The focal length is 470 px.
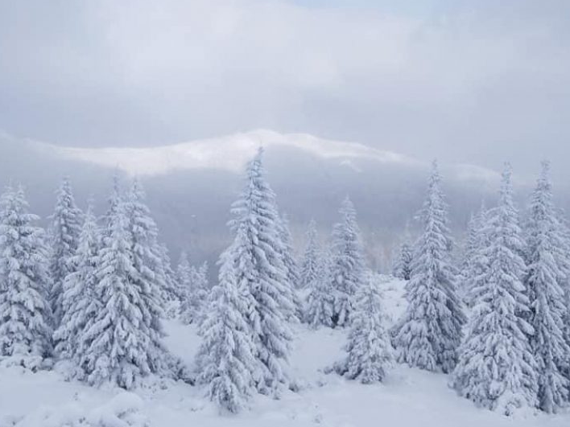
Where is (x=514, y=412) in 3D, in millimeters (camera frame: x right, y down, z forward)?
(11884, 10295, 24623)

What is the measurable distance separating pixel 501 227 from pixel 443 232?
7.39 meters

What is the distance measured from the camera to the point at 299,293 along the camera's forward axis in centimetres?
5321

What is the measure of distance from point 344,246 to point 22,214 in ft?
83.2

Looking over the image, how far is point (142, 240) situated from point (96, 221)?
3249mm

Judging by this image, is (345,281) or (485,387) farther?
(345,281)

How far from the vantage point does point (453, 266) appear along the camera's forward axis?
1264 inches

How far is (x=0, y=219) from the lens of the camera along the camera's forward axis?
2674cm

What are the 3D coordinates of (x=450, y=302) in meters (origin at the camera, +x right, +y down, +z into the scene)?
(11.21, 6.07, 32.16)

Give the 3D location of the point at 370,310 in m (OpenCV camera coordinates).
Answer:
(5.20, 5.92, 28.67)

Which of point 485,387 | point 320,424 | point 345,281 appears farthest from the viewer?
point 345,281

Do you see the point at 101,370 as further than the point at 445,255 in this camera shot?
No

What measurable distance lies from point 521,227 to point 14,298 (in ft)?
97.0

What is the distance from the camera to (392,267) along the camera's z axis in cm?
7791

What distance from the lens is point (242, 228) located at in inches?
1015

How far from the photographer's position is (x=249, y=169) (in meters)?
26.5

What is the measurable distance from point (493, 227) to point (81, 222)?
25921 millimetres

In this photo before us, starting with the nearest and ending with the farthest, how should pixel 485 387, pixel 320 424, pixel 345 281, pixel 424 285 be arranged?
pixel 320 424 → pixel 485 387 → pixel 424 285 → pixel 345 281

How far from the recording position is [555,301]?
89.5ft

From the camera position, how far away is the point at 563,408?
2662 centimetres

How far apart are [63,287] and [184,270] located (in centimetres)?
4458

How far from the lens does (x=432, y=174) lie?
32.8m

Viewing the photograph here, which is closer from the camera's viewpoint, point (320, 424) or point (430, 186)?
point (320, 424)
